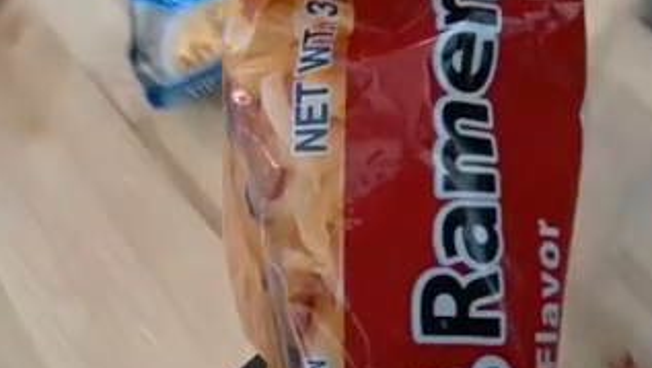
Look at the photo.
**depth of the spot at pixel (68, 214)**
approx. 42.3 centimeters

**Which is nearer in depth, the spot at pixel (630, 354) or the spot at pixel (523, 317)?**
the spot at pixel (523, 317)

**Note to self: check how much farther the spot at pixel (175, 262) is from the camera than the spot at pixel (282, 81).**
approx. 30.3 centimeters

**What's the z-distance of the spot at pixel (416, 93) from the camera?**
approx. 6.6 centimeters

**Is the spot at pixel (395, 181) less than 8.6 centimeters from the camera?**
yes

